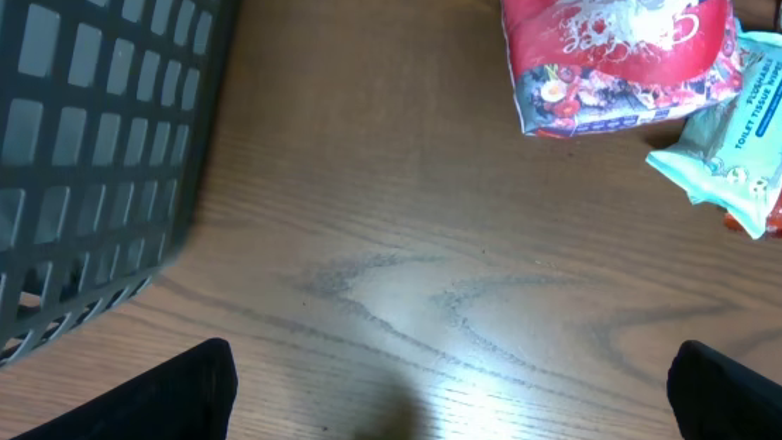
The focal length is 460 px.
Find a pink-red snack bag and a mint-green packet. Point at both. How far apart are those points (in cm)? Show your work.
Pink-red snack bag: at (622, 27), depth ≈ 26.2 cm
Mint-green packet: at (724, 161), depth ≈ 27.9 cm
Gap across the image ≈ 10.3 cm
Depth gap = 27.9 - 26.2 = 1.7 cm
Distance = sqrt(gap across the image^2 + depth gap^2) = sqrt(10.3^2 + 1.7^2) = 10.4 cm
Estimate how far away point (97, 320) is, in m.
0.358
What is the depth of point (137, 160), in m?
0.254
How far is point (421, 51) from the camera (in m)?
0.332
